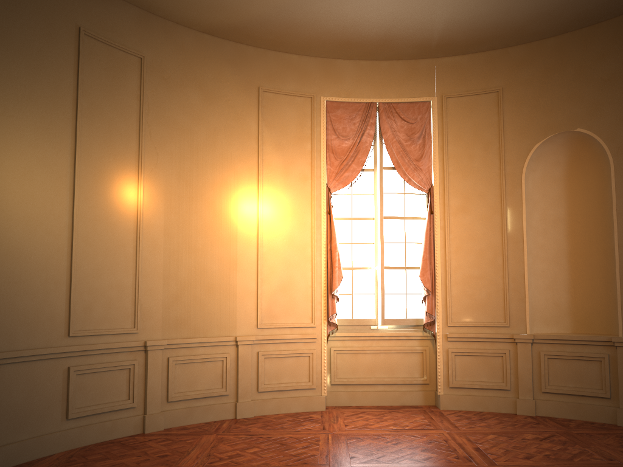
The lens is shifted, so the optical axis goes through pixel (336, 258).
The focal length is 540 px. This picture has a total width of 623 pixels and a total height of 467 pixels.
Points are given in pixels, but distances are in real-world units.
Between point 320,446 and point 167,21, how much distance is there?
4597mm

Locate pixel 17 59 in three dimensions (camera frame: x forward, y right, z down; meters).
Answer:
(4.37, -2.58, -1.61)

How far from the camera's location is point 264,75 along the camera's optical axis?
638 centimetres

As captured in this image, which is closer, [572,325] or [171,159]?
[171,159]

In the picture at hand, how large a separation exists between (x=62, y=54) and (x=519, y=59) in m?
4.86

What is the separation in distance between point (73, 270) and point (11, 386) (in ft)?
3.51

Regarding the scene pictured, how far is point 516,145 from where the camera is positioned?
20.6 ft

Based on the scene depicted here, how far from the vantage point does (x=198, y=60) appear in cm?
595

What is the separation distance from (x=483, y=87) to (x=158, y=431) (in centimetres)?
528

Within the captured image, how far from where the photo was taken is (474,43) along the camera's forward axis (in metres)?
6.30

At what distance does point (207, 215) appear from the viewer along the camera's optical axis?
5.89 m

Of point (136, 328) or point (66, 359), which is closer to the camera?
point (66, 359)

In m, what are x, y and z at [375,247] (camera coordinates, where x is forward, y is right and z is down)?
(6.72, 0.48, -0.13)

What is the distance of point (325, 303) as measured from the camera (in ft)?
21.0

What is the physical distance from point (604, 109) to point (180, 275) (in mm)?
4826

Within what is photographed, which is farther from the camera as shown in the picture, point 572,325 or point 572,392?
point 572,325

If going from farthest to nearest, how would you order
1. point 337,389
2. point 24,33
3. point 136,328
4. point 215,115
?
point 337,389 > point 215,115 > point 136,328 > point 24,33

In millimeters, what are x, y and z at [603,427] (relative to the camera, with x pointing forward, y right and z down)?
(5357, 2655, 1683)

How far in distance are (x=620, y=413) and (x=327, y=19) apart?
16.6ft

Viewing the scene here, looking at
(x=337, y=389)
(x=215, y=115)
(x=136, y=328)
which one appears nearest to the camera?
(x=136, y=328)

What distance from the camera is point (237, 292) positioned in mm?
6025

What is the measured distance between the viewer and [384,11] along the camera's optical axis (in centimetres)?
561

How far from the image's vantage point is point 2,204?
4.20 meters
